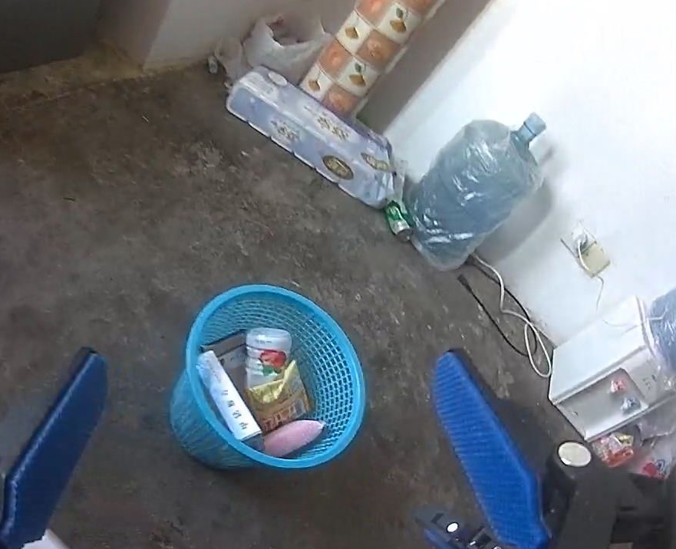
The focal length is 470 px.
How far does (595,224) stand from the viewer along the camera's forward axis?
1323mm

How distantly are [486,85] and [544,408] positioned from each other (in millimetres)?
971

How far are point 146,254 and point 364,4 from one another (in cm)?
84.5

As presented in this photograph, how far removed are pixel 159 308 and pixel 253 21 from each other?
965mm

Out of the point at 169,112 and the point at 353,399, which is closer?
the point at 353,399

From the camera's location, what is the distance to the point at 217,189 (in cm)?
97.0

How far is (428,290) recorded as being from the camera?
123.4 cm

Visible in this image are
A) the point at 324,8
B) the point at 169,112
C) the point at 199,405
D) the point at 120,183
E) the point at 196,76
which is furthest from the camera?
the point at 324,8

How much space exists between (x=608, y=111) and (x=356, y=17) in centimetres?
76.6

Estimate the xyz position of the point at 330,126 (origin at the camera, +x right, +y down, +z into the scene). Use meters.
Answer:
(-0.015, -0.392, 1.220)

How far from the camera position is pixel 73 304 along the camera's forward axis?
0.636 meters

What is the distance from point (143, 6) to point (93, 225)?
0.614 meters

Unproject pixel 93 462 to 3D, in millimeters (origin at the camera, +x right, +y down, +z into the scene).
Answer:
(-311, 258, 530)

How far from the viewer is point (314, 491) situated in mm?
706

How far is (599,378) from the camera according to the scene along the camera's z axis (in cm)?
126.0

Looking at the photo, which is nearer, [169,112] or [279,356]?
[279,356]

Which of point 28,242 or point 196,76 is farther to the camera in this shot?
point 196,76

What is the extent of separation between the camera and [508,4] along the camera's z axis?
43.88 inches

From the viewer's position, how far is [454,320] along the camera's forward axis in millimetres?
1234

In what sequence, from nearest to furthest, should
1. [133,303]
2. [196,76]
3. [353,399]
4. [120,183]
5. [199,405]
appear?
1. [199,405]
2. [353,399]
3. [133,303]
4. [120,183]
5. [196,76]

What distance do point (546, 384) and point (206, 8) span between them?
4.862ft

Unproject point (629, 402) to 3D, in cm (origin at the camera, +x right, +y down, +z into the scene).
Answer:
(93.2, 41.5, 124.9)

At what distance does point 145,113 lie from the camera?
970 millimetres
